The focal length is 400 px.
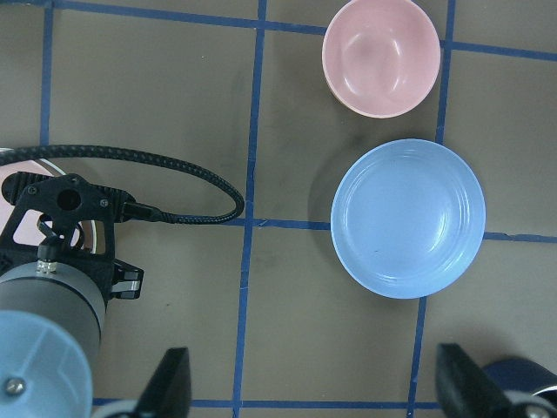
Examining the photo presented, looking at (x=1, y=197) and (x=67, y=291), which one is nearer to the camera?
(x=67, y=291)

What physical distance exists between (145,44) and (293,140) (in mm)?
208

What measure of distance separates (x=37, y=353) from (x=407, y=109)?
1.399ft

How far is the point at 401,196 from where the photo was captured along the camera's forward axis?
52.1 centimetres

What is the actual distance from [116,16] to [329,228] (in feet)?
1.18

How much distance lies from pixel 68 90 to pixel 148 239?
199 millimetres

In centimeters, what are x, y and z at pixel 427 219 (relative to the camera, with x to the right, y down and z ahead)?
(19.2, 1.4, 52.7)

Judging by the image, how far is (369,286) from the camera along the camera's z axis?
1.672 ft

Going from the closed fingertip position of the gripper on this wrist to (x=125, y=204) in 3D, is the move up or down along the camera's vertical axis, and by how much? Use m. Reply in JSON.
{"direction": "up", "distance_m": 0.062}

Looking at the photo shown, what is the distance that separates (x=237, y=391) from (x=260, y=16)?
0.47 m

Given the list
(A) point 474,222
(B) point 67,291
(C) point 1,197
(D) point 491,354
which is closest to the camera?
(B) point 67,291

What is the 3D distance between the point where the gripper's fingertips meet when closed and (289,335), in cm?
38.3

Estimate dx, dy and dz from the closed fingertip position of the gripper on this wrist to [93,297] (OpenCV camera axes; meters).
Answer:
(-0.130, -0.002, 0.096)

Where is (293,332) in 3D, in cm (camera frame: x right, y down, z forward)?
(1.7, 16.0, 52.7)

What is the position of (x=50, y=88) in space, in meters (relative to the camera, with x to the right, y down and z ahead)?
(-0.268, -0.141, 0.472)

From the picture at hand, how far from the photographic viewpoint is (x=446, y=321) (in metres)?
0.55

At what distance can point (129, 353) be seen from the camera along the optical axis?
0.51 m

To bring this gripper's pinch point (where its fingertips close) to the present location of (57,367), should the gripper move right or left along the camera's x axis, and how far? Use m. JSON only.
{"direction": "left", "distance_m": 0.106}

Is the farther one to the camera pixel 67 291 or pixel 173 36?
pixel 173 36

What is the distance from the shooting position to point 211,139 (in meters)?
0.49

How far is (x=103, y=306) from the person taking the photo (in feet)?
0.89

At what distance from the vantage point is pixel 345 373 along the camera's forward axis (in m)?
0.54

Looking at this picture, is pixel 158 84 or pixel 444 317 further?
pixel 444 317

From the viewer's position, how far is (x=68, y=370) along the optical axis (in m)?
0.17

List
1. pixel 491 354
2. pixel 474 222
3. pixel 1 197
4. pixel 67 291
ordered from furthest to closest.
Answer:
pixel 491 354
pixel 474 222
pixel 1 197
pixel 67 291

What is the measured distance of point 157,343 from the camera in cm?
51.1

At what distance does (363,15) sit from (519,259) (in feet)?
1.25
